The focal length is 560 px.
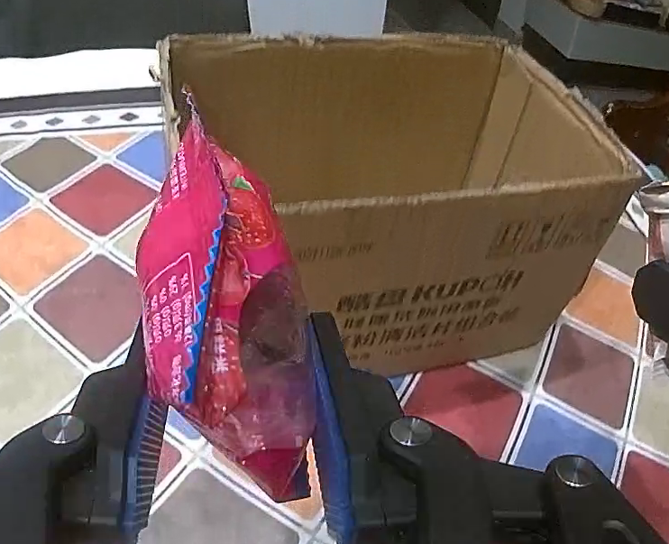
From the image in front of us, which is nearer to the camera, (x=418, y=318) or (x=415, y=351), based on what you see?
(x=418, y=318)

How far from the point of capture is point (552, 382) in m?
0.35

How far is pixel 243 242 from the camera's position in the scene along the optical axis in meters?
0.09

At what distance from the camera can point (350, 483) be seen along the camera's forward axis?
0.08m

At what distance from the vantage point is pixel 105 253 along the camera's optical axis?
1.196ft

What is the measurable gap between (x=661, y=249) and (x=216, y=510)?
23.2 cm

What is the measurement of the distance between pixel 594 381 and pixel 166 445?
0.915ft

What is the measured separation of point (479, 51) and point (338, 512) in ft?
1.09

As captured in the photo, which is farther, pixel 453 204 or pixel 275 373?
pixel 453 204

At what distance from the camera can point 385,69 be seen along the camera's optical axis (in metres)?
0.33

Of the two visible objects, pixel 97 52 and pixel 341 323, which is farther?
pixel 97 52

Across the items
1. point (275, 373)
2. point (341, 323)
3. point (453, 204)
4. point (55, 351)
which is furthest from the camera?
point (55, 351)

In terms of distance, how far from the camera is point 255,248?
0.09 metres

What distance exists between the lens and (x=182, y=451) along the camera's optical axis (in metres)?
0.28

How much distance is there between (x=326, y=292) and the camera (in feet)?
0.80

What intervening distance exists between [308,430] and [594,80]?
266.2 cm

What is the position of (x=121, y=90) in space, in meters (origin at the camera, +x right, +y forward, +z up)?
(-0.216, 0.514, 0.183)

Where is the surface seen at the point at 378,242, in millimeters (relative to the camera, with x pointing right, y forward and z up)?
(18, 226, 12)

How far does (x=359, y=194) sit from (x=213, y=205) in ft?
1.07

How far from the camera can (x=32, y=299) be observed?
1.073ft

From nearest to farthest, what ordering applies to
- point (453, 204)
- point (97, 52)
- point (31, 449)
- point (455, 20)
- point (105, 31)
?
point (31, 449), point (453, 204), point (97, 52), point (105, 31), point (455, 20)

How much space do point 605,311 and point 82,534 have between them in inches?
16.28

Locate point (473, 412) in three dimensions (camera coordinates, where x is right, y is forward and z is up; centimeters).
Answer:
(8.7, 32.7, -8.7)
